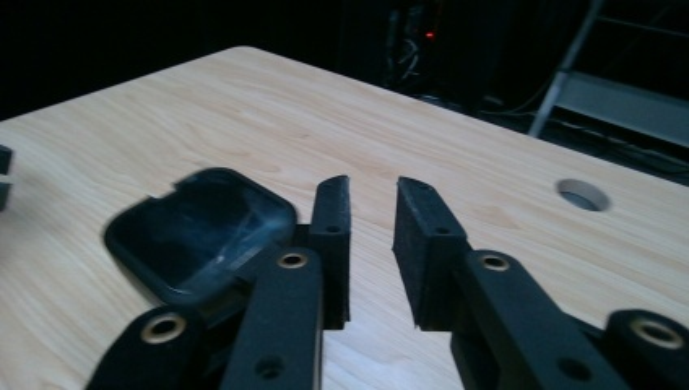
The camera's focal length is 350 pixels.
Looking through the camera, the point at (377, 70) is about 1533 millimetres away.
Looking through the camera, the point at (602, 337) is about 58 millimetres away.
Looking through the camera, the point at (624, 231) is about 307 millimetres away.
